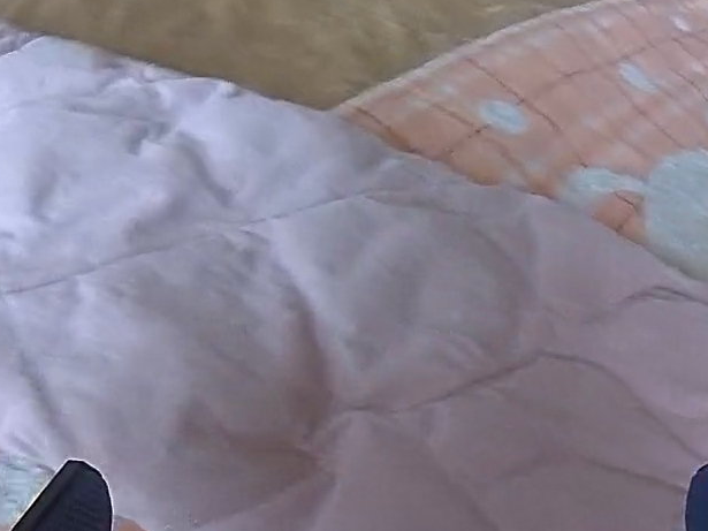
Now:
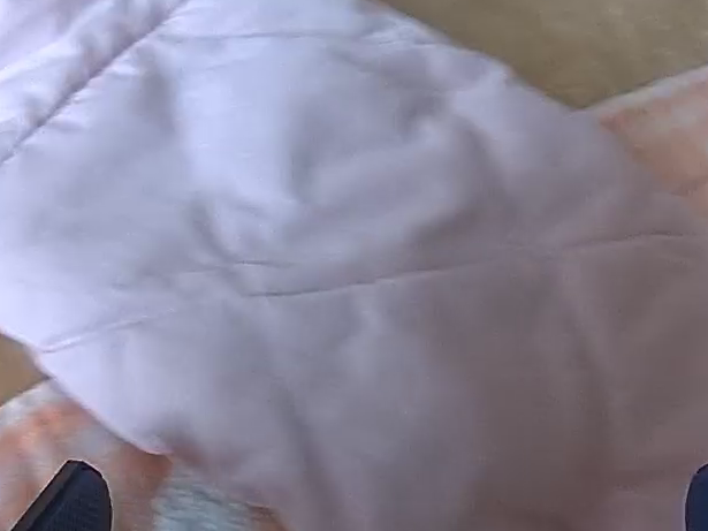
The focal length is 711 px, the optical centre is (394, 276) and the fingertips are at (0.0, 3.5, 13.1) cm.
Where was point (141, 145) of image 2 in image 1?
out of view
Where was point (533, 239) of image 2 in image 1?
[244, 214]
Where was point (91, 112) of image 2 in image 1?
out of view
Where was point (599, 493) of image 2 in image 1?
[320, 414]
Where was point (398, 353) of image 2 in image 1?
[111, 316]
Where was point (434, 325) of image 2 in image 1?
[141, 292]
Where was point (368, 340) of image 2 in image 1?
[88, 311]
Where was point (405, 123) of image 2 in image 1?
[132, 147]
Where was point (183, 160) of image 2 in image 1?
out of view
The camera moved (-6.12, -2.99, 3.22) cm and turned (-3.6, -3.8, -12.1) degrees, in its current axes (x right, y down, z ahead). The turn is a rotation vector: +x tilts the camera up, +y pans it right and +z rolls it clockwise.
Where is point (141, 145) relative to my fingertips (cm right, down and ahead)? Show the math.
Same point in image 1: out of view, so can't triangulate
Estimated depth ≈ 15.1 cm
Right of the camera ≈ -5.7 cm
Down from the camera ≈ -3.0 cm
From the fingertips = (right, down, depth) − fingertips = (-5.7, -3.0, 15.1) − (0.0, 3.5, 13.1) = (-5.7, -6.5, 2.0) cm
Between the fingers? no
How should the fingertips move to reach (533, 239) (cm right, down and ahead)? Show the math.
Same point in image 1: (244, 214)
Lens distortion: small
Corrected for the turn = (244, 214) rotated by (3.6, 3.8, 12.1) degrees = (312, 145)
Disparity in x = 312 − 533 = -221 px
Pixels from centre = 312 − 394 = -82 px
Depth = (focal length × move right − pixels from centre × move ahead) ÷ disparity = (711 × (-6.12) − (-82) × 3.22) ÷ (-221) = (-4351.32 − (-264.04)) ÷ (-221) = -4087.28 ÷ (-221) = 18.5 cm
Right of the camera = (x − centre x) × depth ÷ focal length = (533 − 394) × 18.5 ÷ 711 = 3.6 cm
Down from the camera = (y − centre y) × depth ÷ focal length = (239 − 276) × 18.5 ÷ 711 = -1.0 cm
From the fingertips = (right, down, depth) − fingertips = (3.6, -1.0, 18.5) − (0.0, 3.5, 13.1) = (3.6, -4.5, 5.4) cm
Between the fingers? no
